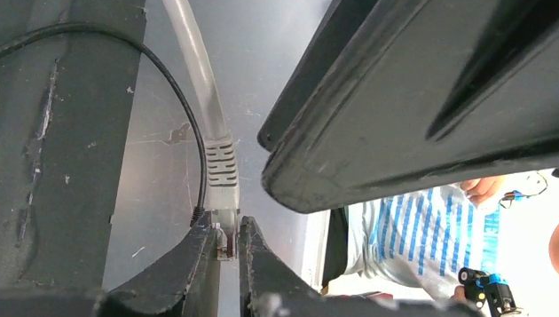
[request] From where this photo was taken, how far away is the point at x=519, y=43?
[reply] The depth is 71 millimeters.
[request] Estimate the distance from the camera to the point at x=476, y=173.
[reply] The depth is 84 millimeters.
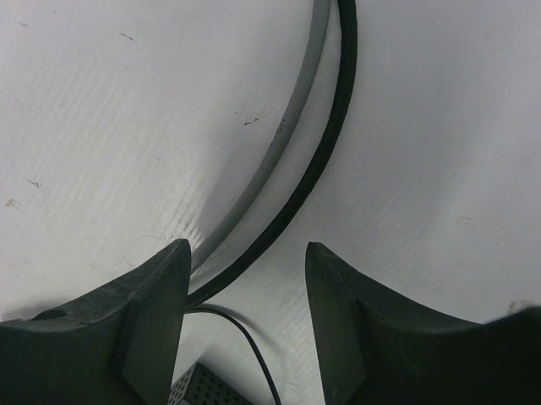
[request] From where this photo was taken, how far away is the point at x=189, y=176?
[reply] The depth is 157 millimeters.
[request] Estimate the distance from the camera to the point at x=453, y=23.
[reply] The depth is 137 millimeters.
